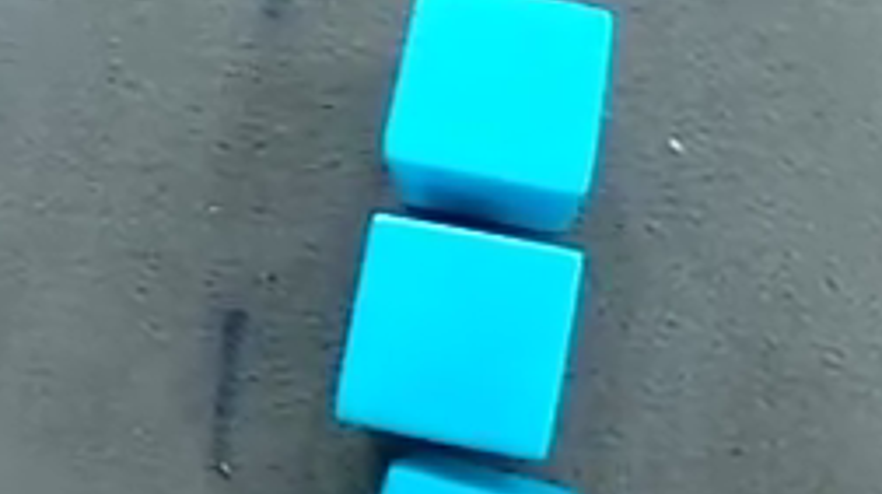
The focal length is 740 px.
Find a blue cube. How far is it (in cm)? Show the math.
Location: (502, 82)
Opposite edges: (396, 88), (599, 124)
Span in the image = sqrt((599 - 396)**2 + (124 - 88)**2) = 206 px
Real span ~ 3.0 cm
Depth = focal length * real span / span in the image = 740 * 3.0 / 206 = 10.8 cm
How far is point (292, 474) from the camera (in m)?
0.13
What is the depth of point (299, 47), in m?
0.14
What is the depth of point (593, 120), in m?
0.10
